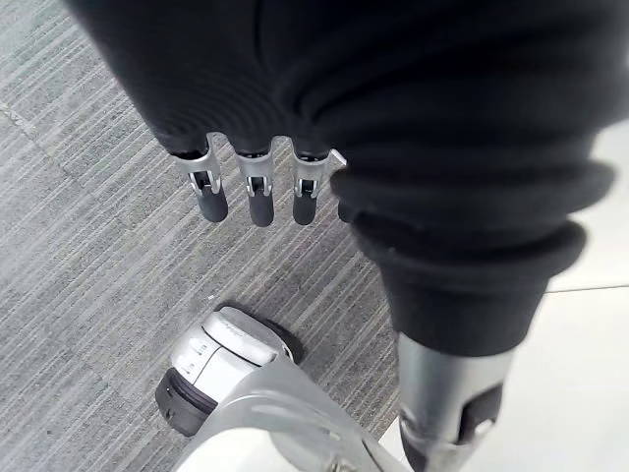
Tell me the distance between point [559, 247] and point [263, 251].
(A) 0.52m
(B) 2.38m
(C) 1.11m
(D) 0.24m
A
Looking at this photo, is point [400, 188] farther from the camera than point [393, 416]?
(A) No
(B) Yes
A
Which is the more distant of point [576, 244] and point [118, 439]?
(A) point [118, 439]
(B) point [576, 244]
A
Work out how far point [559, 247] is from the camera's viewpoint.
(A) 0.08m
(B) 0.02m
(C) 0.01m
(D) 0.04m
A
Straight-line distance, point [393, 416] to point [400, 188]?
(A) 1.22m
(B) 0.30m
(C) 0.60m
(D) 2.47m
C
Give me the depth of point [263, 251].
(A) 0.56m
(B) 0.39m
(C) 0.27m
A
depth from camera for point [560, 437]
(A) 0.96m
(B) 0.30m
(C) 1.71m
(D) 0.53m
B
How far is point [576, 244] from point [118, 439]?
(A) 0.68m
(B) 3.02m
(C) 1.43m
A
